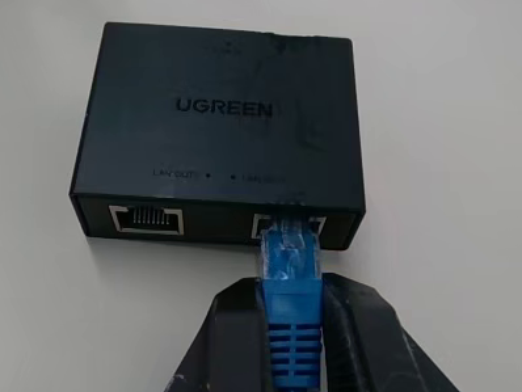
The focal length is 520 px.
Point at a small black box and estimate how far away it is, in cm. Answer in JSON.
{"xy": [222, 131], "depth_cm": 10.2}
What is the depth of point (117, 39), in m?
0.112
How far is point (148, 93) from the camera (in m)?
0.105
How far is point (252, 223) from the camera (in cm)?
10.3
